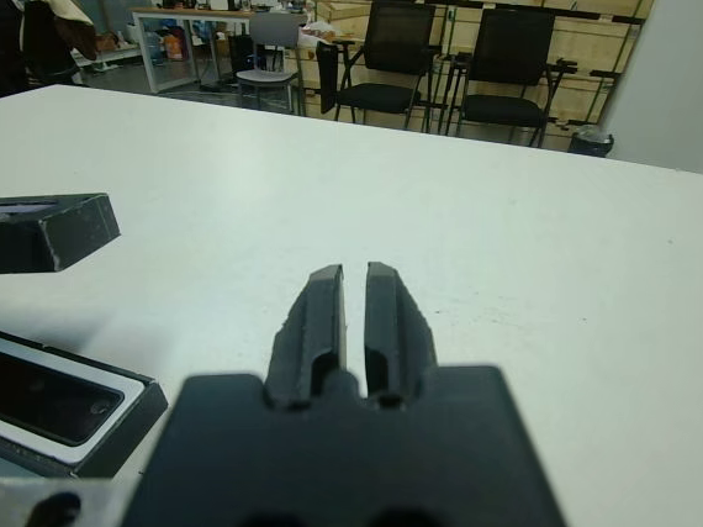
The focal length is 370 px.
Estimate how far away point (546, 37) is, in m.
2.14
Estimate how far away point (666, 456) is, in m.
0.18
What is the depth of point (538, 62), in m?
2.20
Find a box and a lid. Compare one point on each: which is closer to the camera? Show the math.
Box: at (131, 406), depth ≈ 16.4 cm
Lid: at (26, 231), depth ≈ 13.5 cm
Depths: 13.5 < 16.4
Answer: lid
